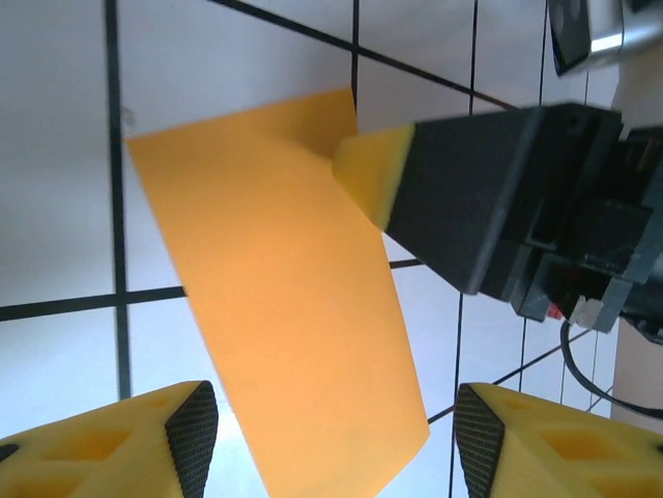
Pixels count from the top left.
Please tell me the depth of the spot at pixel (128, 174) as seen from the camera. Tell me briefly.
Answer: Approximately 5.0 in.
Tell me the distance between the spot at pixel (151, 413) and the spot at pixel (415, 149). Tell me briefly.
Answer: Best guess: 3.9 in.
I'm wondering how far the spot at pixel (440, 136) is from the spot at pixel (128, 174). Tell me briefly.
Answer: Just about 3.8 in.
i need the depth for the spot at pixel (404, 225)
Answer in a sentence.
Answer: Its depth is about 5.2 in.
